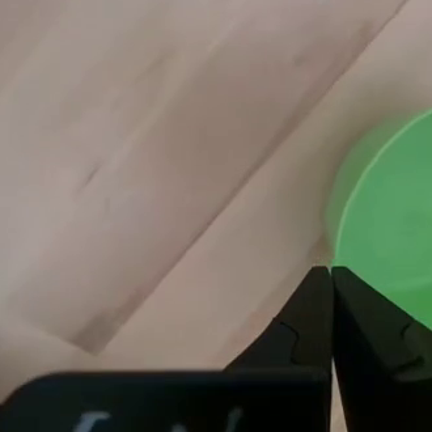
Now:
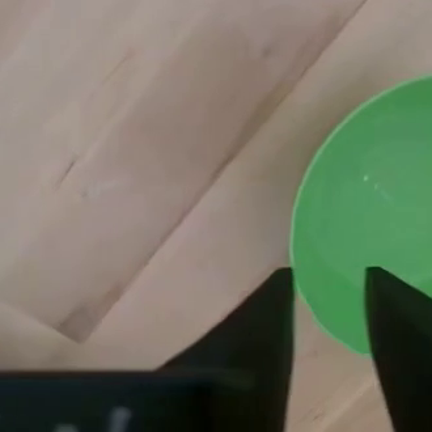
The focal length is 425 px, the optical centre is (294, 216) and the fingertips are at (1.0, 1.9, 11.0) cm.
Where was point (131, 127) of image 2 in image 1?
[159, 135]
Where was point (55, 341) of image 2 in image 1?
[68, 353]
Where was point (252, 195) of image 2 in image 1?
[277, 201]
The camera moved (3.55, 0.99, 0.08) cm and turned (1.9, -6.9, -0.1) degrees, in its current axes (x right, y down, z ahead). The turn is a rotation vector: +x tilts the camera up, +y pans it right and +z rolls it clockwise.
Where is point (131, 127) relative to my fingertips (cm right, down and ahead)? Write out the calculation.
Same point in image 1: (159, 135)
Lens distortion: small
Without the rotation = (159, 135) rotated by (-1.9, 6.9, 0.1) degrees = (214, 152)
Parallax in x = 214 - 131 = 83 px
Pixels from centre = 214 - 294 = -80 px
Depth = (focal length * move right - pixels from centre * move ahead) / parallax = (425 * 3.55 - (-80) * 0.08) / 83 = (1508.75 - (-6.4)) / 83 = 1515.15 / 83 = 18.3 cm
Right of the camera = (x - centre x) * depth / focal length = (131 - 294) * 18.3 / 425 = -7.0 cm
Down from the camera = (y - centre y) * depth / focal length = (127 - 216) * 18.3 / 425 = -3.8 cm
From the fingertips = (right, down, depth) - fingertips = (-7.0, -3.8, 18.3) - (1.0, 1.9, 11.0) = (-8.0, -5.7, 7.3) cm
Between the fingers? no
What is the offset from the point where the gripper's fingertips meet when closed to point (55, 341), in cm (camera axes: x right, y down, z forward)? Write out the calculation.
Same point in image 1: (68, 353)
Lens distortion: small
Without the rotation = (68, 353) rotated by (-1.9, 6.9, 0.1) degrees = (128, 361)
Parallax in x = 128 - 55 = 73 px
Pixels from centre = 128 - 294 = -166 px
Depth = (focal length * move right - pixels from centre * move ahead) / parallax = (425 * 3.55 - (-166) * 0.08) / 73 = (1508.75 - (-13.28)) / 73 = 1522.03 / 73 = 20.8 cm
Right of the camera = (x - centre x) * depth / focal length = (55 - 294) * 20.8 / 425 = -11.7 cm
Down from the camera = (y - centre y) * depth / focal length = (341 - 216) * 20.8 / 425 = 6.1 cm
From the fingertips = (right, down, depth) - fingertips = (-11.7, 6.1, 20.8) - (1.0, 1.9, 11.0) = (-12.7, 4.2, 9.8) cm
Between the fingers? no
